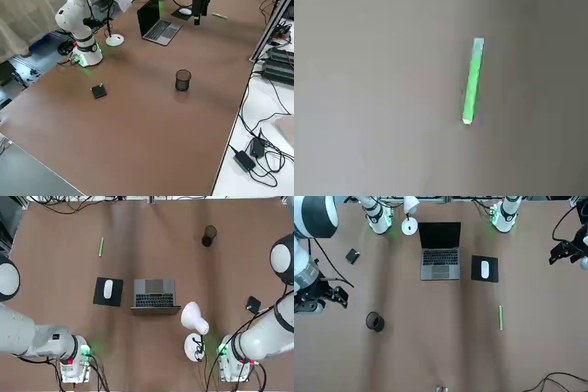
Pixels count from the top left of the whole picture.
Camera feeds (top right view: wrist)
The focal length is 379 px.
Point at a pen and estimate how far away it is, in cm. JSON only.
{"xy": [471, 81], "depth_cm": 58.8}
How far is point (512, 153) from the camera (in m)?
0.621
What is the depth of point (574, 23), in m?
0.577
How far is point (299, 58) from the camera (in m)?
0.598
